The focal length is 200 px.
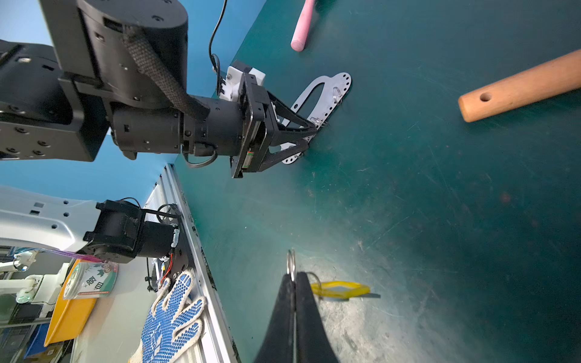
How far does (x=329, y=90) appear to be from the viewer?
0.300 metres

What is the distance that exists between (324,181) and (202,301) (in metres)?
0.254

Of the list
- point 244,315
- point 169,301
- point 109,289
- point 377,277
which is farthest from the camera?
point 109,289

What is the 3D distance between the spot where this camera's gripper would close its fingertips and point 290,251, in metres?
0.158

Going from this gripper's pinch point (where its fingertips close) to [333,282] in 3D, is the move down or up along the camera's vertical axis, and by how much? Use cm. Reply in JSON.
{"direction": "down", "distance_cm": 5.9}

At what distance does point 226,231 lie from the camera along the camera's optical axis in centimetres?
34.4

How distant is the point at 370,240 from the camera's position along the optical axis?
19.6 cm

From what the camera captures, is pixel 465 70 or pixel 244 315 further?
pixel 244 315

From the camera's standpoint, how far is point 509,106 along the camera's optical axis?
0.507ft

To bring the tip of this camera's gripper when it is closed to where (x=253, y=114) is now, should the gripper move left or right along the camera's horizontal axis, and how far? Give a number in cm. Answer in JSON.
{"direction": "left", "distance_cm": 3.4}

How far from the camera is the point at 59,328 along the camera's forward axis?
56.6 cm

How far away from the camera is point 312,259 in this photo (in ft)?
0.745

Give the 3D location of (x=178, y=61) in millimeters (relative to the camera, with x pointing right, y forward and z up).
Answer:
(-85, 151, 72)

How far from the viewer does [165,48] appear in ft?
0.453

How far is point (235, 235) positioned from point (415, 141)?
27.8 cm

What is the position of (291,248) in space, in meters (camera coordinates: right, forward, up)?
(-0.001, 0.250, -0.094)

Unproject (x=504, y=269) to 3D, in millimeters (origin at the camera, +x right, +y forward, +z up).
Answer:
(142, 137, -65)

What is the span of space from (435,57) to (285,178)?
0.221 m

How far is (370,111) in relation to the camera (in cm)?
24.6

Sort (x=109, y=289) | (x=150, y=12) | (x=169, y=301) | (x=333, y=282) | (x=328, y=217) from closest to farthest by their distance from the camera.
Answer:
(x=150, y=12) → (x=333, y=282) → (x=328, y=217) → (x=169, y=301) → (x=109, y=289)

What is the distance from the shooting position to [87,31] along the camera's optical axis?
0.127 meters

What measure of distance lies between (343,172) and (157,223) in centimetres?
38.8

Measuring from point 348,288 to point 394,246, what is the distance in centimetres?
5.7

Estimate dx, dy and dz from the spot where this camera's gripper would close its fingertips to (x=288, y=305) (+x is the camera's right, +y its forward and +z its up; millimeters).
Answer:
(-1, -22, 4)

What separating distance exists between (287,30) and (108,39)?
1.320ft

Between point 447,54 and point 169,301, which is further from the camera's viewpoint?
point 169,301

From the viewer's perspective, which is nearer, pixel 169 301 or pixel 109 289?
pixel 169 301
